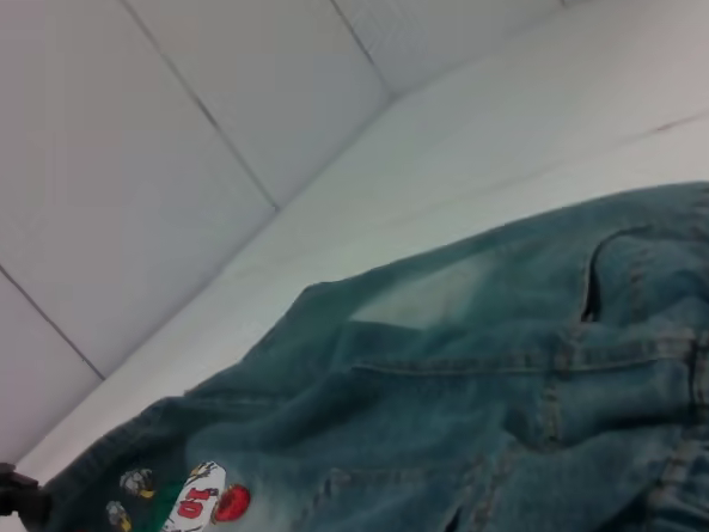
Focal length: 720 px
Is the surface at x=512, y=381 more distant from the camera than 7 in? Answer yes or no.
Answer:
yes
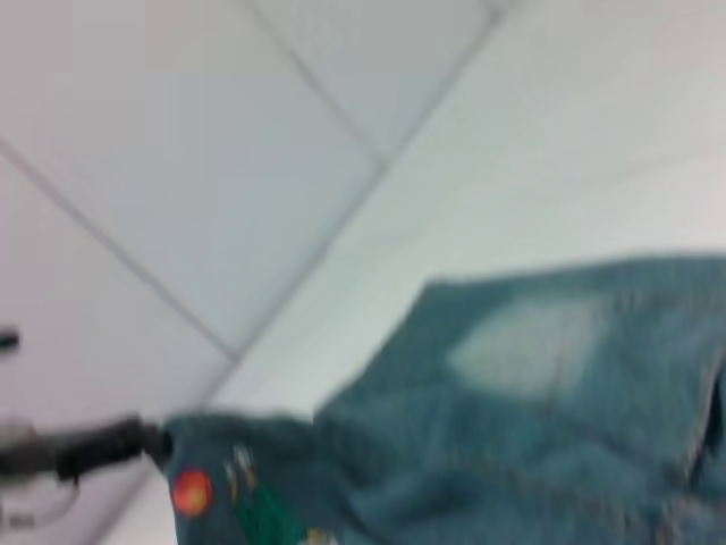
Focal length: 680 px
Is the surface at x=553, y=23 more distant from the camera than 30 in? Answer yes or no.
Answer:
yes
